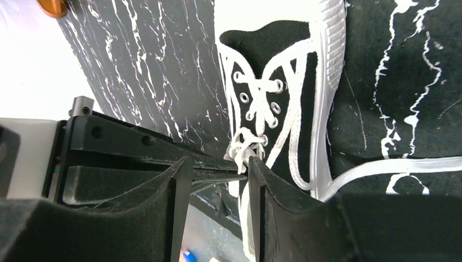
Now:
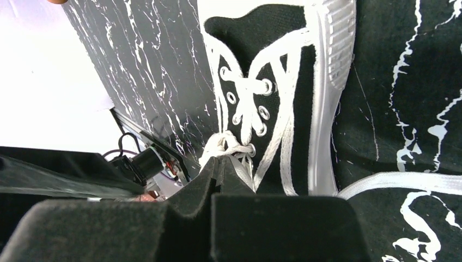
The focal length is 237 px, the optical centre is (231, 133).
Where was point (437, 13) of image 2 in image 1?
[405, 29]
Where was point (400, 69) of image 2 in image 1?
[380, 71]
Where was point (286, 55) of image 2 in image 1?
[295, 59]
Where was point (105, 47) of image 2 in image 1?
[102, 60]
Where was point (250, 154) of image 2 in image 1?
[263, 143]
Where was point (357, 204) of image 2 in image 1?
[350, 191]
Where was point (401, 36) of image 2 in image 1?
[380, 46]
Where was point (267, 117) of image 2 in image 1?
[278, 111]
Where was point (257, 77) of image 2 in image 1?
[270, 78]
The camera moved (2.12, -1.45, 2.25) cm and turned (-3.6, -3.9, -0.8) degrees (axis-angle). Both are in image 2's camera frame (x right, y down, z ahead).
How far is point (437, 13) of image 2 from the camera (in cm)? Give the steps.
In image 1: (405, 29)
Lens distortion: small
Corrected for the turn = (405, 29) rotated by (3.6, 3.9, 0.8) degrees = (439, 7)
Shift in y = 7 − 13 = -6 px, too small to triangulate
Estimated depth ≈ 9.5 cm
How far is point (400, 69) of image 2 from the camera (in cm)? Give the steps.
In image 1: (380, 71)
Lens distortion: small
Corrected for the turn = (380, 71) rotated by (3.6, 3.9, 0.8) degrees = (408, 54)
Shift in y = 54 − 69 = -15 px
Pixels from centre = 54 − 133 = -79 px
Depth = (focal length × move down − pixels from centre × move ahead) / shift = (237 × (-1.45) − (-79) × 2.25) / (-15) = (-343.65 − (-177.75)) / (-15) = -165.9 / (-15) = 11.1 cm
